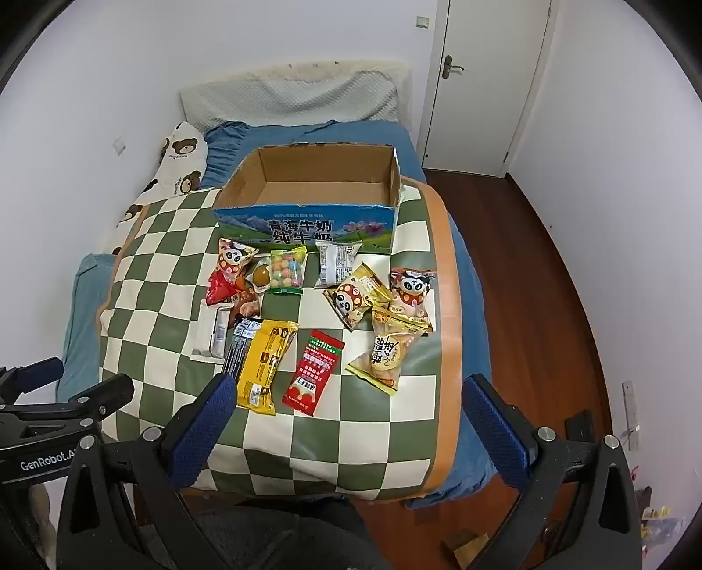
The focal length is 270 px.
The z-distance from the camera to the cardboard box is 17 inches.
The z-distance from the camera to the red packet is 17 inches.
As the crow flies, the red packet at [313, 373] to the cardboard box at [307, 219] is 10 inches.
The real width of the red packet is roughly 2 inches.
